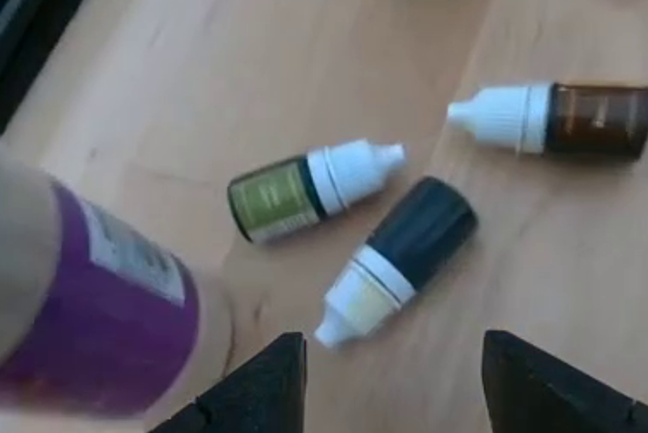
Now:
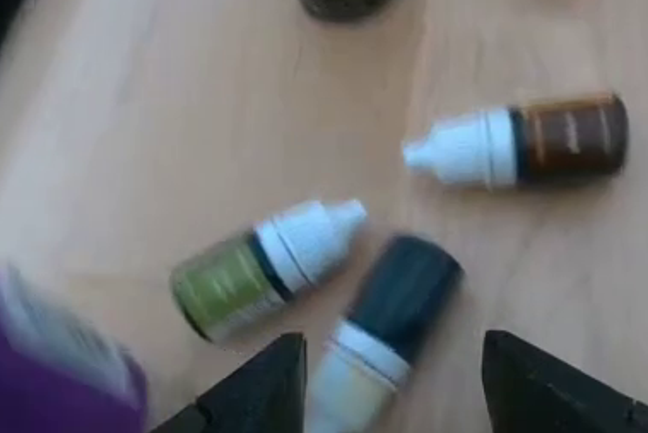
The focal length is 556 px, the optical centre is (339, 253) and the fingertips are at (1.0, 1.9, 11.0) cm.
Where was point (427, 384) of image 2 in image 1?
[427, 311]
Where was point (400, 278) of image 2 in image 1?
[420, 216]
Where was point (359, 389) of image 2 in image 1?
[369, 301]
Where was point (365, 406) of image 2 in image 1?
[371, 317]
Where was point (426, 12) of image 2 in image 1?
out of view
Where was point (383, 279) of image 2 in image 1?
[406, 215]
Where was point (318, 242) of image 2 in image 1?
[359, 175]
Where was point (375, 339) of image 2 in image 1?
[389, 263]
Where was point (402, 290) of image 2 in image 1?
[420, 227]
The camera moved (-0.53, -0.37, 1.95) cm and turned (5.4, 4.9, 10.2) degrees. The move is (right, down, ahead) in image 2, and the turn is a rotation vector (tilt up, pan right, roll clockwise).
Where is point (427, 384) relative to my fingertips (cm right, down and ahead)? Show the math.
Same point in image 1: (427, 311)
Lens distortion: small
Without the rotation = (427, 311) rotated by (-5.4, -4.9, -10.2) degrees = (393, 351)
Disparity in x = 393 - 427 = -34 px
Pixels from centre = 393 - 339 = 54 px
Depth = (focal length · move right - pixels from centre · move ahead) / disparity = (556 · (-0.53) - 54 · 1.95) / (-34) = (-294.68 - 105.3) / (-34) = -399.98 / (-34) = 11.8 cm
Right of the camera = (x - centre x) · depth / focal length = (427 - 339) · 11.8 / 556 = 1.9 cm
Down from the camera = (y - centre y) · depth / focal length = (384 - 253) · 11.8 / 556 = 2.8 cm
Offset = (right, down, depth) - fingertips = (1.9, 2.8, 11.8) - (1.0, 1.9, 11.0) = (0.9, 0.9, 0.8) cm
If I closed now, would that point be between the fingertips? maybe
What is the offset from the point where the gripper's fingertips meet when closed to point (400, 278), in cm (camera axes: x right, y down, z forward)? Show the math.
Same point in image 1: (420, 216)
Lens distortion: small
Without the rotation = (420, 216) rotated by (-5.4, -4.9, -10.2) degrees = (369, 259)
Disparity in x = 369 - 400 = -31 px
Pixels from centre = 369 - 339 = 30 px
Depth = (focal length · move right - pixels from centre · move ahead) / disparity = (556 · (-0.53) - 30 · 1.95) / (-31) = (-294.68 - 58.5) / (-31) = -353.18 / (-31) = 11.4 cm
Right of the camera = (x - centre x) · depth / focal length = (400 - 339) · 11.4 / 556 = 1.3 cm
Down from the camera = (y - centre y) · depth / focal length = (278 - 253) · 11.4 / 556 = 0.5 cm
Offset = (right, down, depth) - fingertips = (1.3, 0.5, 11.4) - (1.0, 1.9, 11.0) = (0.3, -1.4, 0.4) cm
If I closed now, would that point be between the fingertips? maybe
